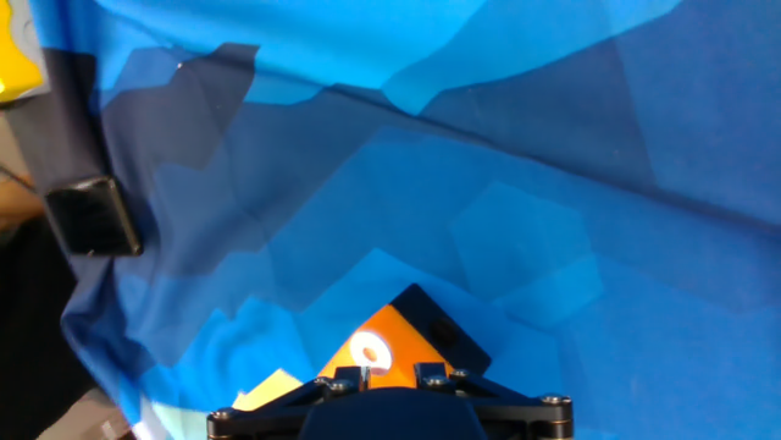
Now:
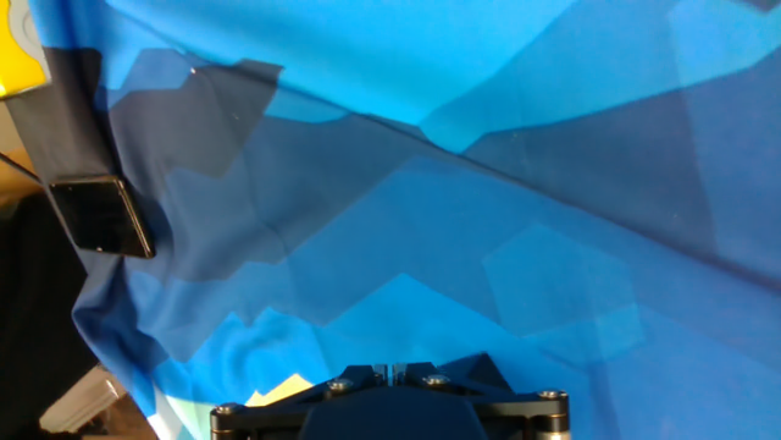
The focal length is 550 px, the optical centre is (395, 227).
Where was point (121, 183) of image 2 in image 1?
[112, 183]
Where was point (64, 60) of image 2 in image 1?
[61, 64]
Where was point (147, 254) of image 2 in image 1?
[134, 253]
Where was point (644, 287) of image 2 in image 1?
[597, 237]
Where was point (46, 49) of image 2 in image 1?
[45, 51]
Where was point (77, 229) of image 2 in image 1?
[69, 234]
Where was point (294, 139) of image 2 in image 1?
[272, 123]
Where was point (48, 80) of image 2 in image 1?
[46, 84]
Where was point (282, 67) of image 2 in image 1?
[258, 47]
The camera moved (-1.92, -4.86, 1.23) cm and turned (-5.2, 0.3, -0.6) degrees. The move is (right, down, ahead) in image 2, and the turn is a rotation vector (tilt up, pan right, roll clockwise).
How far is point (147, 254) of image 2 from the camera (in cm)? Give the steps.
Match in image 1: (134, 253)
Lens distortion: small
Corrected for the turn = (134, 253) rotated by (5.2, -0.3, 0.6) degrees = (130, 200)
Parallax in y = 200 - 254 = -54 px
Pixels from centre = 200 - 227 = -27 px
Depth = (focal length * move down - pixels from centre * move ahead) / parallax = (550 * (-4.86) - (-27) * 1.23) / (-54) = (-2673 - (-33.21)) / (-54) = -2639.79 / (-54) = 48.9 cm
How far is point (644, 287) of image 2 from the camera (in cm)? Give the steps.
Match in image 1: (597, 237)
Lens distortion: small
Corrected for the turn = (597, 237) rotated by (5.2, -0.3, 0.6) degrees = (594, 189)
Parallax in y = 189 - 287 = -98 px
Pixels from centre = 189 - 227 = -38 px
Depth = (focal length * move down - pixels from centre * move ahead) / parallax = (550 * (-4.86) - (-38) * 1.23) / (-98) = (-2673 - (-46.74)) / (-98) = -2626.26 / (-98) = 26.8 cm
